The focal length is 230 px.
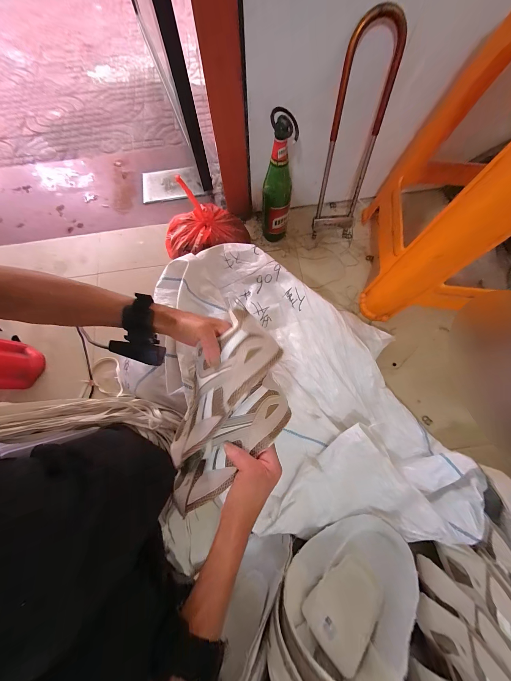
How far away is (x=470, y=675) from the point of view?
0.35 m

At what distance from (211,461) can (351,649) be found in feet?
1.20

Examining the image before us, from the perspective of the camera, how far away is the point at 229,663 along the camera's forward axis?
39.3 centimetres

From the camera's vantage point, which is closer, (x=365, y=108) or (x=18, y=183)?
(x=365, y=108)

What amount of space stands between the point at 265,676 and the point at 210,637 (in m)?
0.34

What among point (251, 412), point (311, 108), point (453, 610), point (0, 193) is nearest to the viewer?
point (251, 412)

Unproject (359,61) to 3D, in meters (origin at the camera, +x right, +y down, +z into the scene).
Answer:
(0.198, -0.532, 0.437)

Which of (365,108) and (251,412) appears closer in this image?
(251,412)

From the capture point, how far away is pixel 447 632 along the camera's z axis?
14.18 inches

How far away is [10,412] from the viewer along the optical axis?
293 millimetres

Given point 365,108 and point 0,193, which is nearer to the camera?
point 365,108

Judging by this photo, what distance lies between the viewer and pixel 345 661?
342 millimetres

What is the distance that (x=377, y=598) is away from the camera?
37.9 centimetres

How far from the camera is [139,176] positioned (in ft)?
2.42

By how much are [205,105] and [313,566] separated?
1.44m

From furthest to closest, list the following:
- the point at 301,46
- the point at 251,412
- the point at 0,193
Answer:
1. the point at 0,193
2. the point at 301,46
3. the point at 251,412

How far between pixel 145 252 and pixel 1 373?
49.8 cm

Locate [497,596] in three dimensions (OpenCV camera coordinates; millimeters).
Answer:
(397, 419, 375)

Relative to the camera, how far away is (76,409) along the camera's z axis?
388 millimetres

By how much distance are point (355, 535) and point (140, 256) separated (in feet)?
3.15

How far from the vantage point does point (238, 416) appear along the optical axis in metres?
0.30

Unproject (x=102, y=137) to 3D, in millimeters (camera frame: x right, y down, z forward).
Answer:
(-538, -713, 804)

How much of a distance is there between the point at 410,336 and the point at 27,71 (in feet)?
5.34
